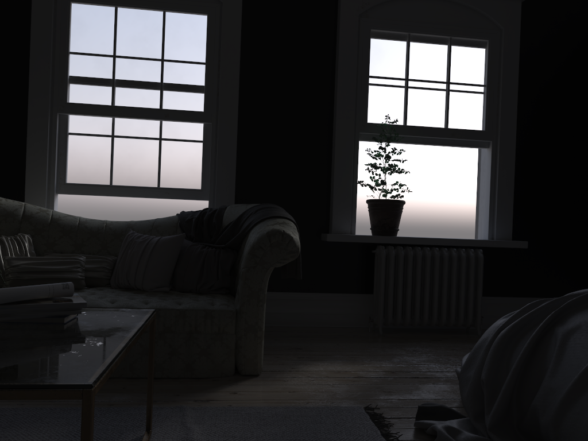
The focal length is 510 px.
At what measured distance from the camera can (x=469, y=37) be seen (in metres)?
5.06

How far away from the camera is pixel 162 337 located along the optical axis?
317cm

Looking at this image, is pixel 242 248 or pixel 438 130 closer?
pixel 242 248

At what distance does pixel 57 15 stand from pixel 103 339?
3969 millimetres

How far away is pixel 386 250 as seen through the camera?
4773mm

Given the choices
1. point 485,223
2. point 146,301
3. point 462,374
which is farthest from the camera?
point 485,223

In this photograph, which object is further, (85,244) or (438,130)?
(438,130)

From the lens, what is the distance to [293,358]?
3720mm

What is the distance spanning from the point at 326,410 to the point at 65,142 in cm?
344

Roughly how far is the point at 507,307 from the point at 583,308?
9.84 ft

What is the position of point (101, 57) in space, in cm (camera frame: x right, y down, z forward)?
(-175, -157, 462)

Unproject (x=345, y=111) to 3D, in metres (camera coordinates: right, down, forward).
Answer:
(0.50, -1.14, 4.87)

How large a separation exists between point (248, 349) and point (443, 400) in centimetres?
120

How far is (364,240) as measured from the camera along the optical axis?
187 inches

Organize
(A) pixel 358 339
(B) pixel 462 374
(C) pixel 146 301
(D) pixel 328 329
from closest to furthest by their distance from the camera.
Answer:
1. (B) pixel 462 374
2. (C) pixel 146 301
3. (A) pixel 358 339
4. (D) pixel 328 329

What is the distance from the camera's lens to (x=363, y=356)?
3849 mm

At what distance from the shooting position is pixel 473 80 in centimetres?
509

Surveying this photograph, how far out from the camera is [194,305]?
3.24 metres

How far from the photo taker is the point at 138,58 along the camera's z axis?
4660 mm

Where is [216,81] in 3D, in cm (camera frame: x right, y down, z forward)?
(-72, -138, 473)

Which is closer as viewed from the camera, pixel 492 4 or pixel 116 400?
pixel 116 400

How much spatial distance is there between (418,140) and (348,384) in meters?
2.80

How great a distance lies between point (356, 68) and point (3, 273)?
3505mm
